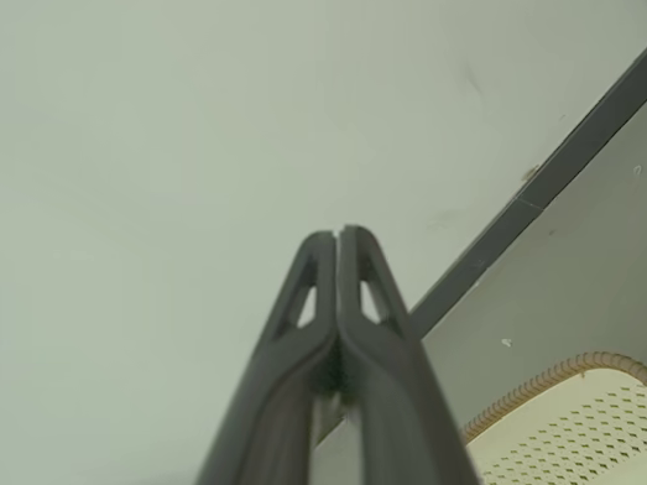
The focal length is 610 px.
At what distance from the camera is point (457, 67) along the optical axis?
0.593 m

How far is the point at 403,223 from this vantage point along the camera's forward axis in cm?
74.3

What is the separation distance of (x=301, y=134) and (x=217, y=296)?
283 millimetres

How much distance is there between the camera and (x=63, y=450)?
94.5cm

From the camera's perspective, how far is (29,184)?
65.4 centimetres

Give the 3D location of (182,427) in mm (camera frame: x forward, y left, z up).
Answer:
(1064, 242, -318)

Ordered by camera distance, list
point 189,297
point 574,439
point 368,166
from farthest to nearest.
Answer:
point 189,297 → point 368,166 → point 574,439

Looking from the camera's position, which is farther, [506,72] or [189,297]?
[189,297]

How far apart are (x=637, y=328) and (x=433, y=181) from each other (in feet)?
0.841

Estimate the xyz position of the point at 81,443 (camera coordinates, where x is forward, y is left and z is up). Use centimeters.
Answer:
(95.9, 37.9, -31.4)

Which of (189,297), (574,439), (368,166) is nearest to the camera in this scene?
(574,439)

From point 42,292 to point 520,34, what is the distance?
638mm

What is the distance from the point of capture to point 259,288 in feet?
2.656

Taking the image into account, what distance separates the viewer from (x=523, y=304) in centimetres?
69.5

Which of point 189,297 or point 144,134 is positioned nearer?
point 144,134

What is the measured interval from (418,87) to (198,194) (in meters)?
0.267

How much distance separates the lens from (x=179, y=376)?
0.946 meters

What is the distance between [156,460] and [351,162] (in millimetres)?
674

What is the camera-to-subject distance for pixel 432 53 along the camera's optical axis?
0.580 m

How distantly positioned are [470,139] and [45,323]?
60.3 centimetres

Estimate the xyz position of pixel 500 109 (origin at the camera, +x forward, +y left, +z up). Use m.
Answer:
(0.634, -0.183, 0.138)

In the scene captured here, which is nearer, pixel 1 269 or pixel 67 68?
pixel 67 68

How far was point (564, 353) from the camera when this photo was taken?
24.55 inches
